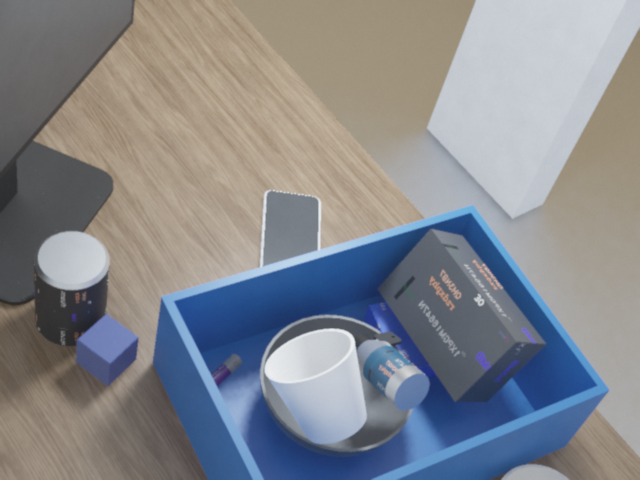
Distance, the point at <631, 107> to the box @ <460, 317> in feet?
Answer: 6.8ft
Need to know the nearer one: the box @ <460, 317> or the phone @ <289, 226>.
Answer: the box
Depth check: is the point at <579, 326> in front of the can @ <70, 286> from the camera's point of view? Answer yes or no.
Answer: no
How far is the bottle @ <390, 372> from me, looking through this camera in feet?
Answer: 3.3ft
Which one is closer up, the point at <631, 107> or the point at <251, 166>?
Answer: the point at <251, 166>
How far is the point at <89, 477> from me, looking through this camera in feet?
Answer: 3.3ft
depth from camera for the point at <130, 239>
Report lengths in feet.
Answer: 3.9ft
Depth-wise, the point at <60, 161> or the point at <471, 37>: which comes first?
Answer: the point at <60, 161>
